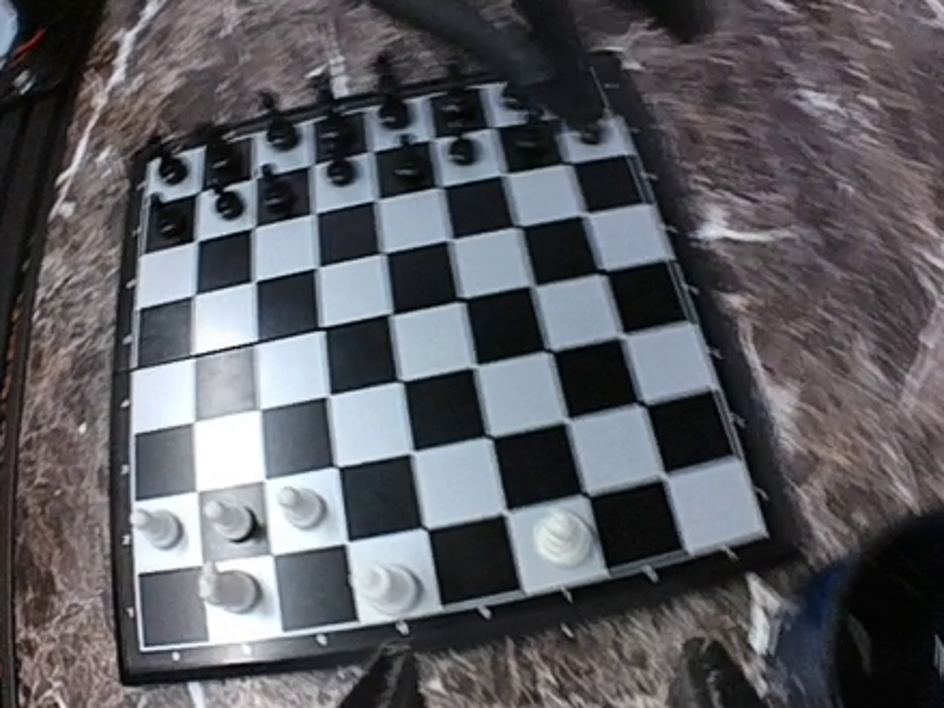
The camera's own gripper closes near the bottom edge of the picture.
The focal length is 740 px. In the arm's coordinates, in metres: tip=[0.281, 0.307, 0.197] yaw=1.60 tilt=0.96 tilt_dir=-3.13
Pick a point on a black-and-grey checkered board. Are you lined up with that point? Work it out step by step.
Black-and-grey checkered board: pixel (465, 354)
Going straight down, the gripper lands at: (545, 680)
Gap right in the image ≈ -0.032 m
Gap up in the image ≈ 0.132 m
Image right, in the arm's axes = (cos(yaw), sin(yaw)) = (cos(1.60), sin(1.60)) = (-0.029, 1.000)
Image up, in the arm's axes = (-sin(yaw), cos(yaw)) = (-1.000, -0.029)
Move = gap right × image right + gap up × image up = -0.032 × (-0.029, 1.000) + 0.132 × (-1.000, -0.029) = (-0.131, -0.036) m
Goal = tip + move = (0.281, 0.307) + (-0.131, -0.036) = (0.150, 0.271) m
Distance to move = √((-0.131)² + (-0.036)²) = 0.136 m
Lined up (within 0.02 m)? 0.136 ≥ 0.02, so no
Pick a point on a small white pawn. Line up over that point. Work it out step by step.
Small white pawn: pixel (231, 590)
Going straight down, the gripper lands at: (545, 680)
Gap right in the image ≈ -0.117 m
Gap up in the image ≈ 0.026 m
Image right, in the arm's axes = (cos(yaw), sin(yaw)) = (cos(1.60), sin(1.60)) = (-0.029, 1.000)
Image up, in the arm's axes = (-sin(yaw), cos(yaw)) = (-1.000, -0.029)
Move = gap right × image right + gap up × image up = -0.117 × (-0.029, 1.000) + 0.026 × (-1.000, -0.029) = (-0.023, -0.118) m
Goal = tip + move = (0.281, 0.307) + (-0.023, -0.118) = (0.258, 0.189) m
Distance to move = √((-0.023)² + (-0.118)²) = 0.120 m
Already lined up (within 0.02 m)? 0.120 ≥ 0.02, so no
